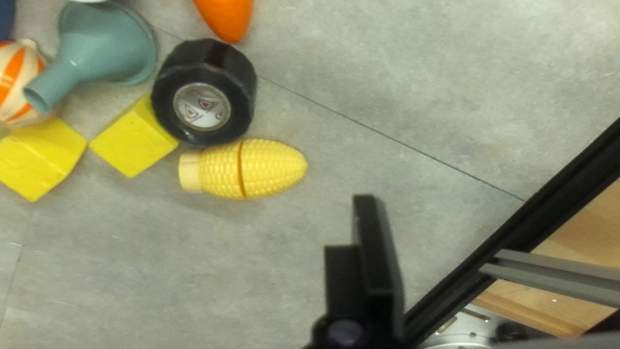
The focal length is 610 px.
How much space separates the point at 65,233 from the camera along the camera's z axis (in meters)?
0.455

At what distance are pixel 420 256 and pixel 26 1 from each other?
305mm

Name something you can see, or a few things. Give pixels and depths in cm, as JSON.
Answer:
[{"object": "grey-green funnel", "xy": [97, 51], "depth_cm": 32.8}, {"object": "corn", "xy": [246, 169], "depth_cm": 36.5}, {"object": "black wheel", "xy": [204, 93], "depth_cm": 33.4}]

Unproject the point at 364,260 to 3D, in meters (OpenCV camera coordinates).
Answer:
(0.011, 0.017, 0.119)

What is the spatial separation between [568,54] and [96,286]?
0.387 m

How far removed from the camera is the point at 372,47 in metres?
0.343

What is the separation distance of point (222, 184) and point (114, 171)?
3.59 inches

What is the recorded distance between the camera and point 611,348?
78 millimetres

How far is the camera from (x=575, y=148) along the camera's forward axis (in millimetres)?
380

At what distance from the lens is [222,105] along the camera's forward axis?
0.340 metres

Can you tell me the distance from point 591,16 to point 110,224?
0.342 metres

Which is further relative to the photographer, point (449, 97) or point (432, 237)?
point (432, 237)

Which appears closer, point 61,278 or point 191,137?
point 191,137

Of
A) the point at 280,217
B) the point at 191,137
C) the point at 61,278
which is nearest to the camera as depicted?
the point at 191,137

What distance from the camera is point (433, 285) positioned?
18.73 inches

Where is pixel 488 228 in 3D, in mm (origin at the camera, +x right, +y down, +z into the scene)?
(129, 39, 431)

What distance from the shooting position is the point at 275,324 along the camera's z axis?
51.9 cm

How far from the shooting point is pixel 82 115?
1.249 feet
